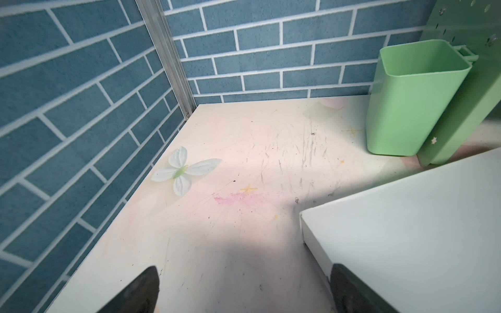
Question: Suppose a robot drags the small green cup at pixel x=411, y=99 a little to the left. Relative to the image, is that toward the centre or away from the centre?
A: toward the centre B: away from the centre
Answer: A

Question: For the shortest reach from an image edge to the plain white book at pixel x=406, y=230, should the arm enter from the right or left edge?
A: left B: right
Answer: B

